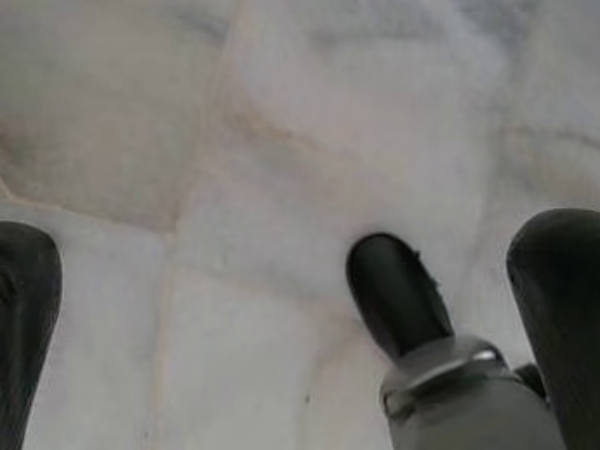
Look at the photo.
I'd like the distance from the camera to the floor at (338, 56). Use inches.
25.7 inches
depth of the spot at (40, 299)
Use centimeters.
9.1 centimeters
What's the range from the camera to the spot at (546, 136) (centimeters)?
65.1 centimeters
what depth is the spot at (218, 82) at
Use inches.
25.7 inches
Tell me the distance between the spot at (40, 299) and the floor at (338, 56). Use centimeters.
58.9 centimeters
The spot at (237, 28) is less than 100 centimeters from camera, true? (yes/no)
Yes
